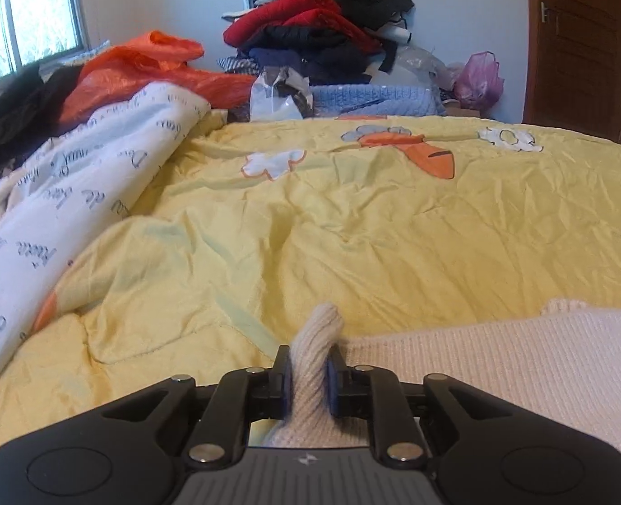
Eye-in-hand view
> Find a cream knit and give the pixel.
(514, 378)
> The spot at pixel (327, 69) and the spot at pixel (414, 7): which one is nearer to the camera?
The spot at pixel (327, 69)
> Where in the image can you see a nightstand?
Not visible
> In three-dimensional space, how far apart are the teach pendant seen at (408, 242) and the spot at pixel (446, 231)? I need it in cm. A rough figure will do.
Not found
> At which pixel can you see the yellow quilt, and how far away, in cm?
(356, 225), 25 cm
